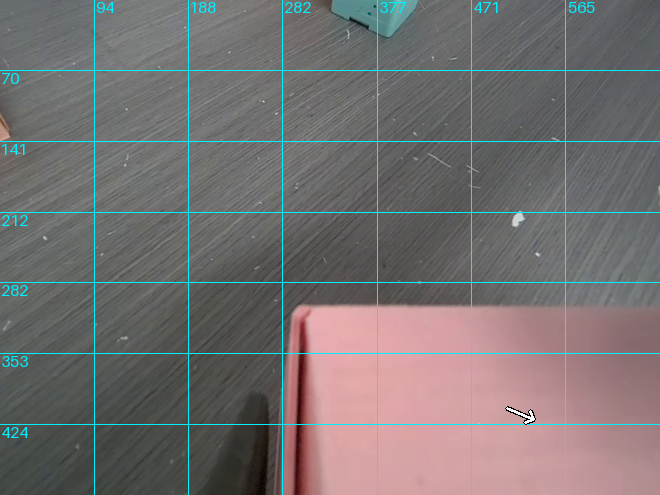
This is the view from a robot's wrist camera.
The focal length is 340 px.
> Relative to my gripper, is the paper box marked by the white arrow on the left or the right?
right
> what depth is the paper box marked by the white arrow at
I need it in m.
roughly 0.058 m
